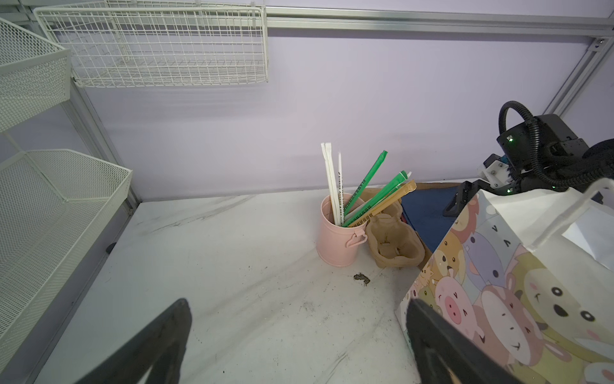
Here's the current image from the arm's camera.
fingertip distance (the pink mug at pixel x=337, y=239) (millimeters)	324
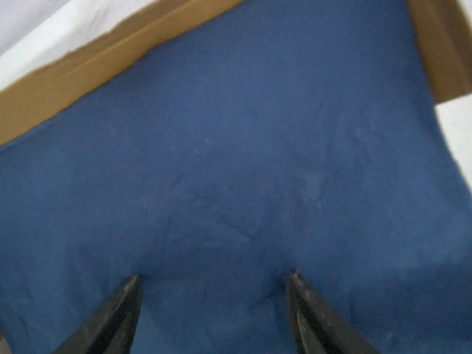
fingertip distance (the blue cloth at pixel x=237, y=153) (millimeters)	60
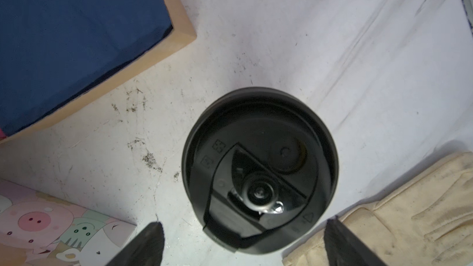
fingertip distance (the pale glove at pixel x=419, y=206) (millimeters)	235
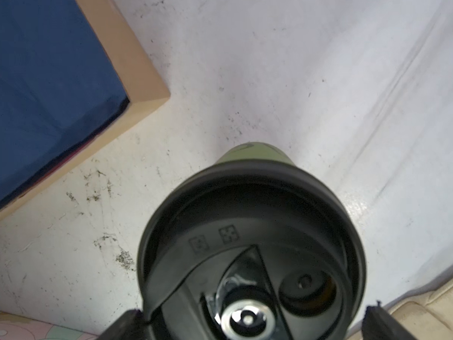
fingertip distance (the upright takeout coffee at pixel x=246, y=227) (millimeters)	40
